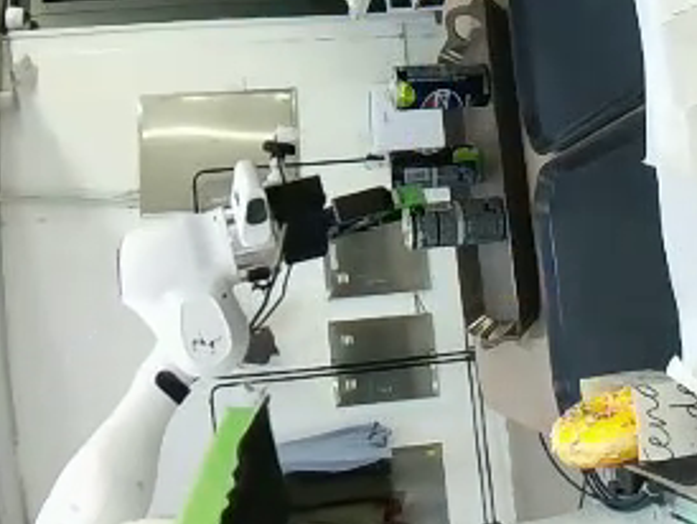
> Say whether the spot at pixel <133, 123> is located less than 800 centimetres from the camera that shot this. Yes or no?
Yes.
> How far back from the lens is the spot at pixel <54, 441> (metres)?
Close to 3.597 metres.
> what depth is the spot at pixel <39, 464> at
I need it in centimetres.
358.6 centimetres or so.
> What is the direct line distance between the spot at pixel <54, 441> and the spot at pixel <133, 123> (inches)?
Around 52.0 inches.
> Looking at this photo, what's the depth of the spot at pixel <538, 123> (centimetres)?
I'd estimate 86.2 centimetres.
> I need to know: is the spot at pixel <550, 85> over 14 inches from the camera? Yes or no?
Yes.
